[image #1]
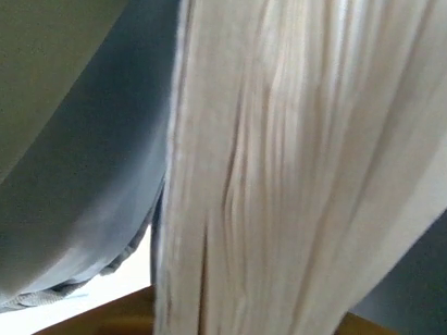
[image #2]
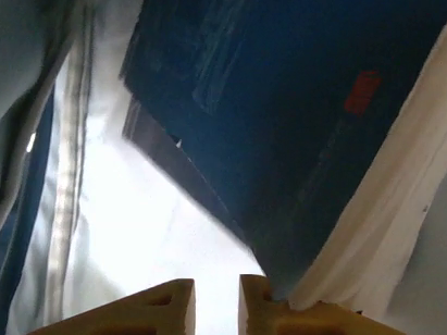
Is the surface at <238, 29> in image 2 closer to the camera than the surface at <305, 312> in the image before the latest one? no
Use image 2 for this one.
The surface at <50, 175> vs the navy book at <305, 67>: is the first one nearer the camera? no
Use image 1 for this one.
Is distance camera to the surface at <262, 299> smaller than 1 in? no
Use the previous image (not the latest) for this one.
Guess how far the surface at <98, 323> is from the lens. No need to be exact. approx. 3 in
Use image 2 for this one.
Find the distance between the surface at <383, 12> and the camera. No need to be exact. approx. 3 in
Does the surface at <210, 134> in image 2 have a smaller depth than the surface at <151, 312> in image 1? no
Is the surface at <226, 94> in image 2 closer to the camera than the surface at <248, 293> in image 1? no
